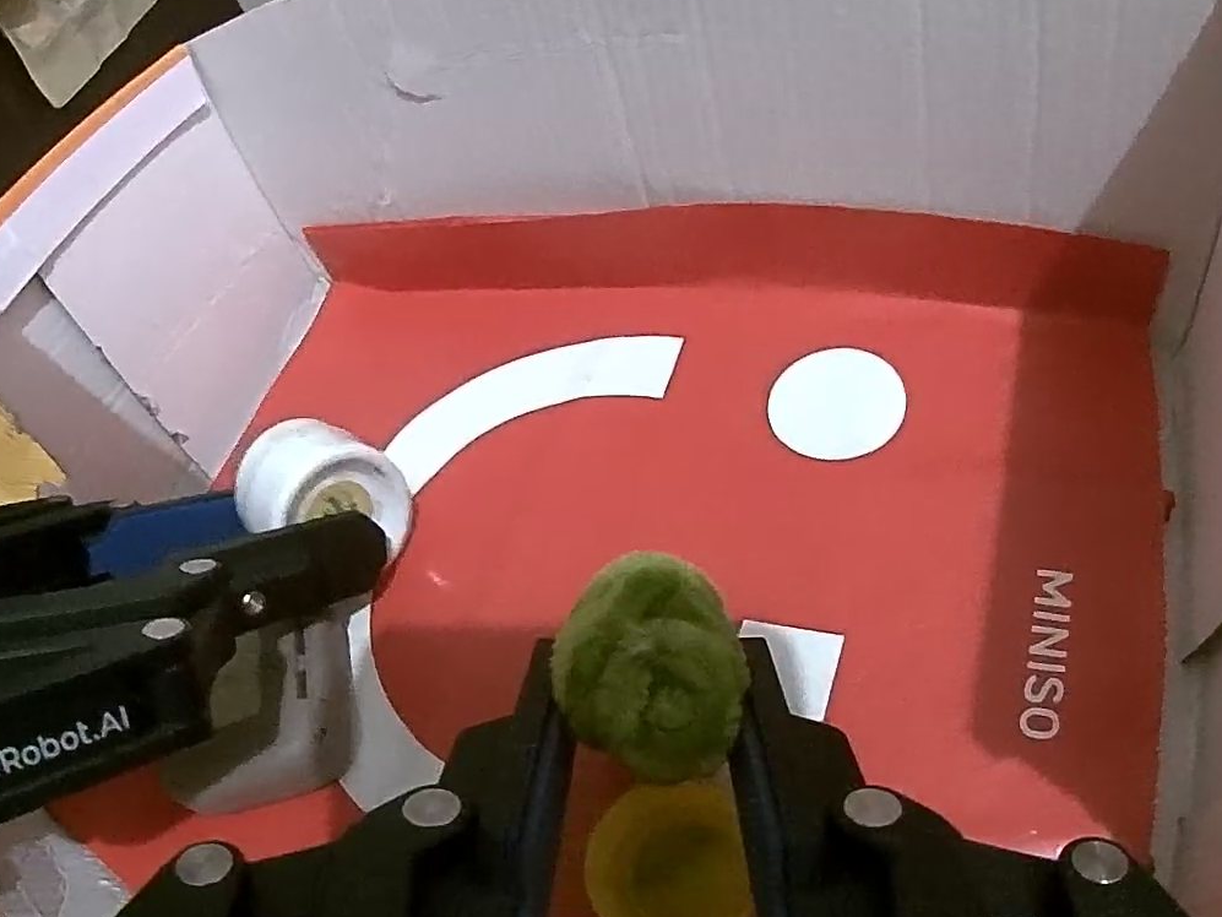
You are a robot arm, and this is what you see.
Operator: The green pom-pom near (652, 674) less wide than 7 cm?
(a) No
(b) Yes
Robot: b
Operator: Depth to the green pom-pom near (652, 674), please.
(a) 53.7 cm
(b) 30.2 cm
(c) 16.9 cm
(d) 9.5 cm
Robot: d
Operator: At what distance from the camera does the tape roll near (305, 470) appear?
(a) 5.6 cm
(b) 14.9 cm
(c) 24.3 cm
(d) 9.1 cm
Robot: b
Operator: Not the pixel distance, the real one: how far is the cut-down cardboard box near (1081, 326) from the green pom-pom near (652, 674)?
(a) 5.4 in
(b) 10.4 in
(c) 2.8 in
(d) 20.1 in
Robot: a
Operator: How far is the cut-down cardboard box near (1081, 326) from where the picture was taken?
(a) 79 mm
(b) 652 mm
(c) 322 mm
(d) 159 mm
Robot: d
